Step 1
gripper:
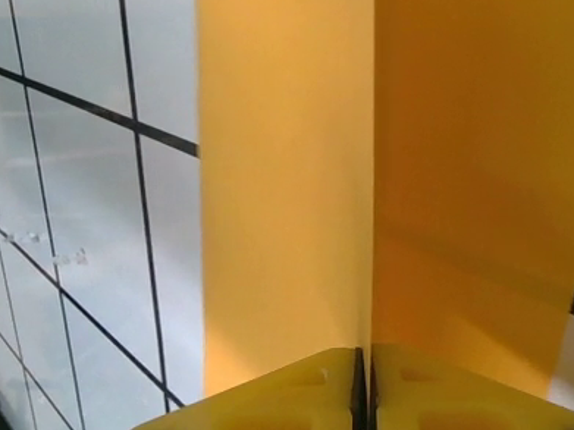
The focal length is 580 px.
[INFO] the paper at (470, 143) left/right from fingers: right: 1.7 centimetres
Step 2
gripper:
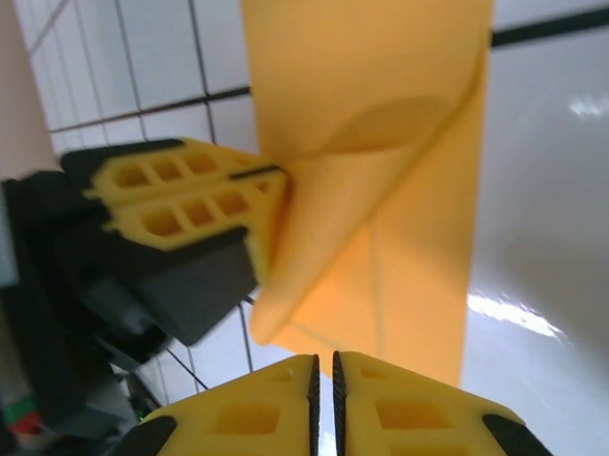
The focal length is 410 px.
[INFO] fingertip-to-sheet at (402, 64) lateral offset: right: 1.9 centimetres
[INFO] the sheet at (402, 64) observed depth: 10.6 centimetres
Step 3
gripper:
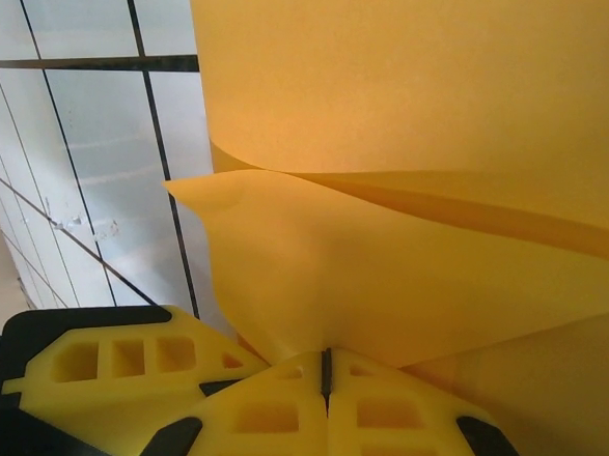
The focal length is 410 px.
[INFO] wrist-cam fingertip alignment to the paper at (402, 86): right: 1.0 centimetres; up: 6.3 centimetres
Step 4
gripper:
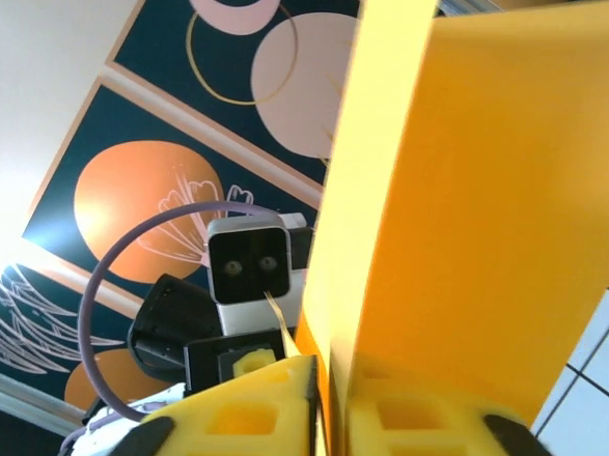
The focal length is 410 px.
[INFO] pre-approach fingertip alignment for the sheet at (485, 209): right: 3.2 centimetres; up: 3.8 centimetres
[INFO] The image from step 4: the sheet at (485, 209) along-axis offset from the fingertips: 0.7 centimetres
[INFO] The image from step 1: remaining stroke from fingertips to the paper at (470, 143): 1.8 centimetres
